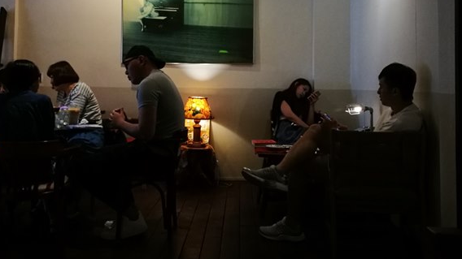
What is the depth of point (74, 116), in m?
3.125
